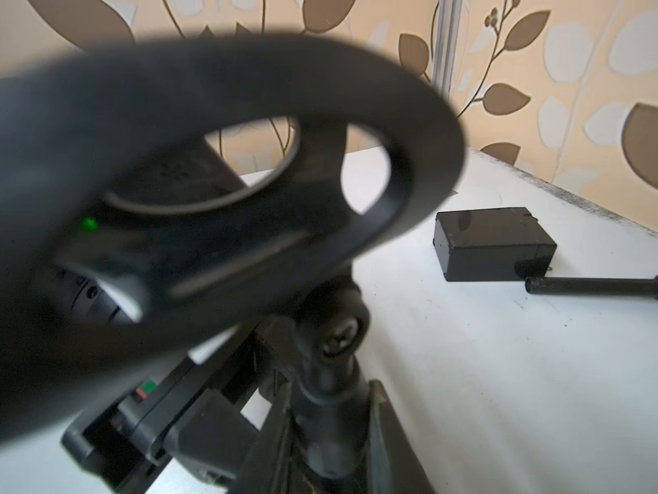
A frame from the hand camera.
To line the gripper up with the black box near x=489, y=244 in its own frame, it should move 164 millimeters right and 39 millimeters down.
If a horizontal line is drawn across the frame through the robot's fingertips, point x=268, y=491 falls below it.
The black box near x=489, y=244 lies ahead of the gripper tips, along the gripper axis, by 188 millimeters.
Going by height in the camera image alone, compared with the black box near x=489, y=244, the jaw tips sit lower.
